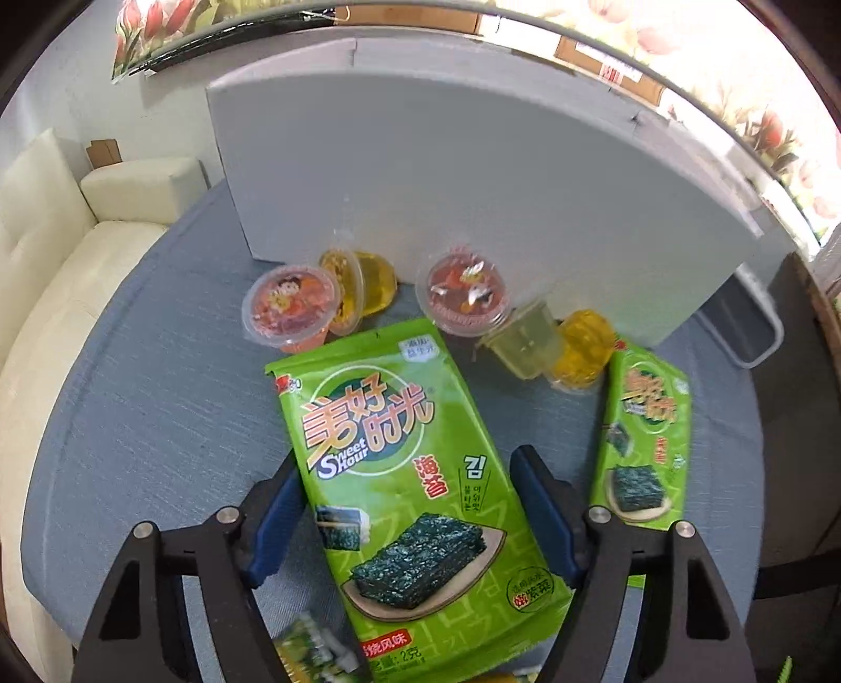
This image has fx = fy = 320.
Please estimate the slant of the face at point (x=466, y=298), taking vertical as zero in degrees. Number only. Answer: 73
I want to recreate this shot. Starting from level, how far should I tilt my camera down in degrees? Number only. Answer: 58
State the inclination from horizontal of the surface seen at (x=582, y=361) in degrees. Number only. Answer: 52
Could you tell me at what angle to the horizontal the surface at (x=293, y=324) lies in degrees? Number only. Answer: 7
